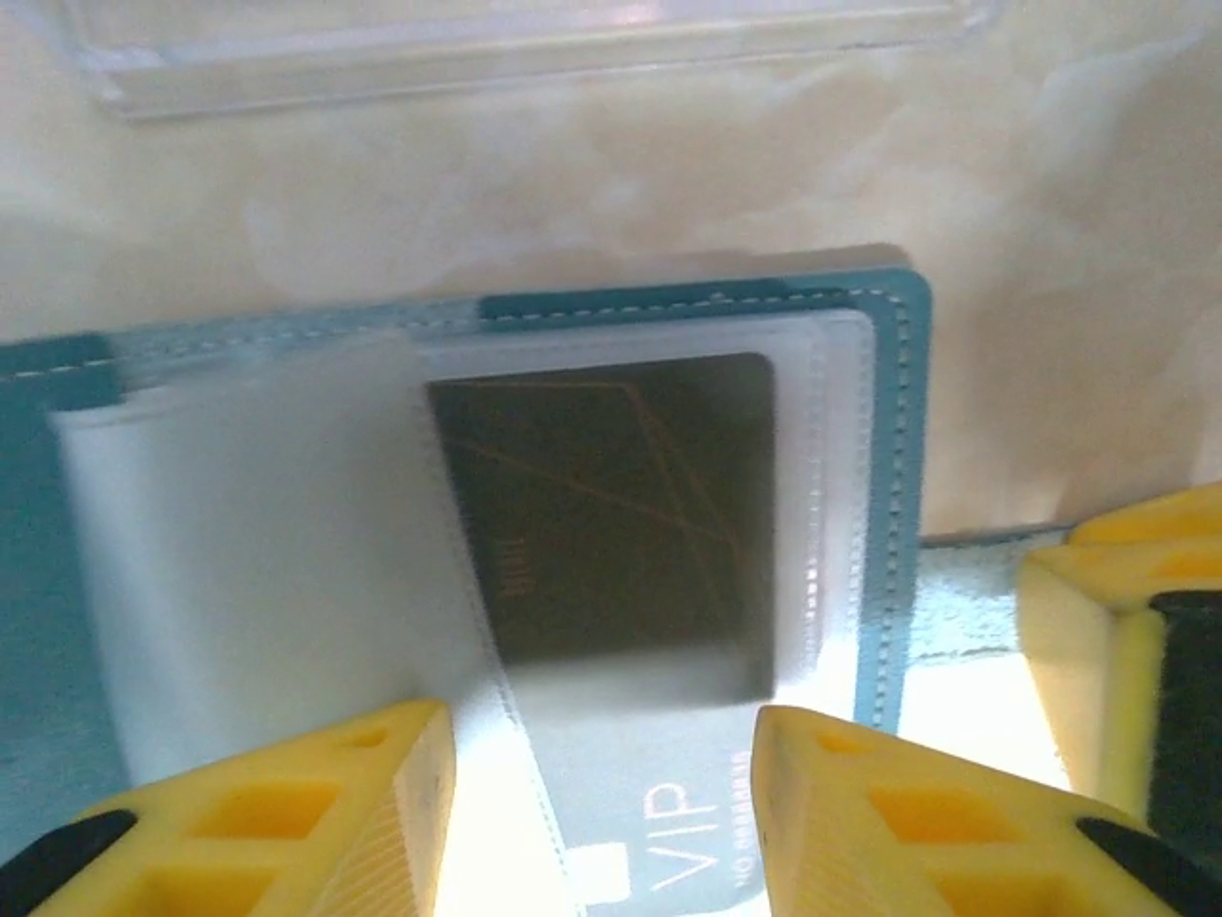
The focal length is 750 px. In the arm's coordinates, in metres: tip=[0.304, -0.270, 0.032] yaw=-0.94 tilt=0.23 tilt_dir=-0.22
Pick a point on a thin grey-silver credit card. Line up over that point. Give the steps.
Thin grey-silver credit card: pixel (669, 851)
Where the gripper would land: (588, 680)
Offset right in the image ≈ 0.013 m
Offset up in the image ≈ -0.032 m
Image right, in the arm's axes = (cos(yaw), sin(yaw)) = (cos(-0.94), sin(-0.94)) = (0.590, -0.808)
Image up, in the arm's axes = (-sin(yaw), cos(yaw)) = (0.808, 0.590)
Move = offset right · image right + offset up · image up = 0.013 · (0.590, -0.808) + (-0.032) · (0.808, 0.590) = (-0.018, -0.029) m
Goal = tip + move = (0.304, -0.270) + (-0.018, -0.029) = (0.286, -0.299) m
Length of the move = √((-0.018)² + (-0.029)²) = 0.034 m
Already lined up (within 0.02 m)? 0.034 ≥ 0.02, so no
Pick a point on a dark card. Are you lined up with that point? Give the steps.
Dark card: pixel (611, 516)
Where the gripper would land: (588, 680)
Offset right in the image ≈ 0.003 m
Offset up in the image ≈ 0.024 m
Image right, in the arm's axes = (cos(yaw), sin(yaw)) = (cos(-0.94), sin(-0.94)) = (0.590, -0.808)
Image up, in the arm's axes = (-sin(yaw), cos(yaw)) = (0.808, 0.590)
Move = offset right · image right + offset up · image up = 0.003 · (0.590, -0.808) + 0.024 · (0.808, 0.590) = (0.021, 0.012) m
Goal = tip + move = (0.304, -0.270) + (0.021, 0.012) = (0.325, -0.258) m
Length of the move = √(0.021² + 0.012²) = 0.024 m
Lined up (within 0.02 m)? 0.024 ≥ 0.02, so no
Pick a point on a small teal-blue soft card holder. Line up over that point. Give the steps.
Small teal-blue soft card holder: pixel (902, 478)
Where the gripper would land: (588, 680)
Offset right in the image ≈ 0.046 m
Offset up in the image ≈ 0.027 m
Image right, in the arm's axes = (cos(yaw), sin(yaw)) = (cos(-0.94), sin(-0.94)) = (0.590, -0.808)
Image up, in the arm's axes = (-sin(yaw), cos(yaw)) = (0.808, 0.590)
Move = offset right · image right + offset up · image up = 0.046 · (0.590, -0.808) + 0.027 · (0.808, 0.590) = (0.049, -0.021) m
Goal = tip + move = (0.304, -0.270) + (0.049, -0.021) = (0.353, -0.291) m
Length of the move = √(0.049² + (-0.021)²) = 0.053 m
Already lined up (within 0.02 m)? 0.053 ≥ 0.02, so no
